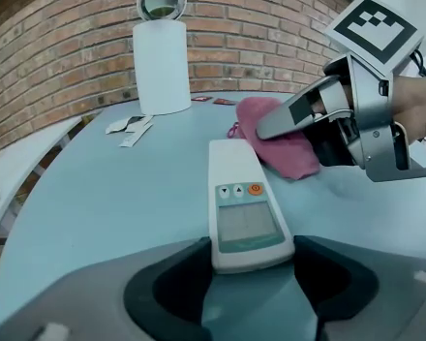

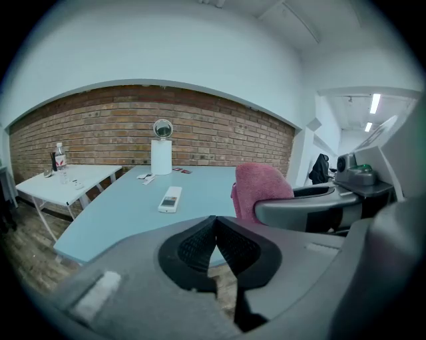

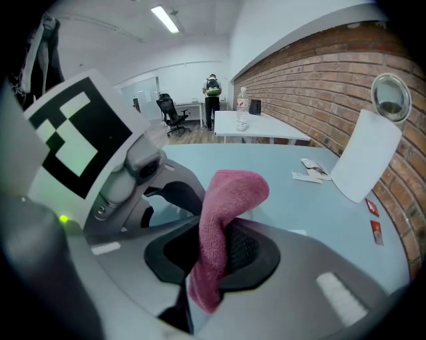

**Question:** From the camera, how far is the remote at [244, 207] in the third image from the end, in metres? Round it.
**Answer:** 0.11 m

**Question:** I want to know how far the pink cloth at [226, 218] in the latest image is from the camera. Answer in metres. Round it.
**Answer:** 0.08 m

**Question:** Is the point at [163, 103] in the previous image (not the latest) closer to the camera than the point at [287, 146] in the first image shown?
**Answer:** no

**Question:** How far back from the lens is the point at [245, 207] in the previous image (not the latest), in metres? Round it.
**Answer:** 0.11 m

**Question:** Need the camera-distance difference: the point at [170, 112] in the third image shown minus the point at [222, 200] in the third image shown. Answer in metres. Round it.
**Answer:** 1.92 m

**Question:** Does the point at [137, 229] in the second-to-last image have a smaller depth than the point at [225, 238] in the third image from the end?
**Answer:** no

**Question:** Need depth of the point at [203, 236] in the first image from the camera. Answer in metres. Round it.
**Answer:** 0.10 m

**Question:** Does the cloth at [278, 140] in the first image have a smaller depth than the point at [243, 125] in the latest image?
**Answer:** yes

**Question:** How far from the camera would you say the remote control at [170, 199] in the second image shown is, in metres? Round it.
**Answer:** 0.32 m

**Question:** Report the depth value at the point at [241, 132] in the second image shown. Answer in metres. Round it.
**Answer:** 1.01 m

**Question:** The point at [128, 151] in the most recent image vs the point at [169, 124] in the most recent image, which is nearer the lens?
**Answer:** the point at [128, 151] in the most recent image

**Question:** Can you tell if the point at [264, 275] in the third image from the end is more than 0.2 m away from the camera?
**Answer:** no

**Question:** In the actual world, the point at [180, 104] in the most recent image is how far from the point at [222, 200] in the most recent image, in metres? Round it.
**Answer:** 3.81 m

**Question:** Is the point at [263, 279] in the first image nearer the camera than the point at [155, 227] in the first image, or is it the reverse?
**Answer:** the point at [263, 279] in the first image

